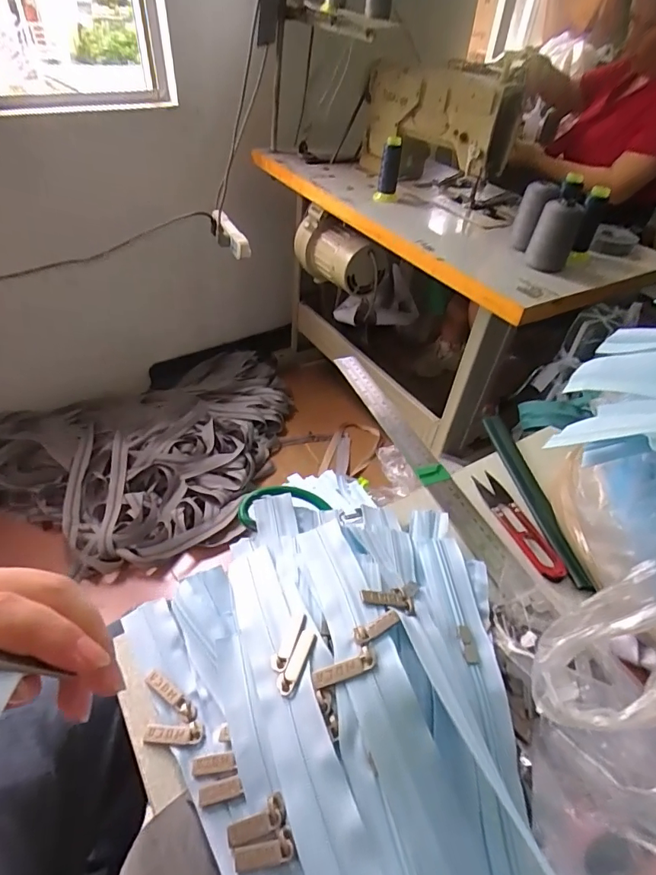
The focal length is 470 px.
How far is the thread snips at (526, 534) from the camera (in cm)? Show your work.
Opposite edges: (475, 477), (558, 582)
Actual size ~ 12.4 cm
Apparent size = sqrt((558 - 475)**2 + (582 - 477)**2) = 134 px
Depth = focal length * actual size / apparent size = 470 * 12.4 / 134 = 43.5 cm
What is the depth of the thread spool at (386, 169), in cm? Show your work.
Opposite edges: (393, 136), (383, 201)
Actual size ~ 15.7 cm
Apparent size = sqrt((393 - 383)**2 + (201 - 136)**2) = 66 px
Depth = focal length * actual size / apparent size = 470 * 15.7 / 66 = 111.8 cm
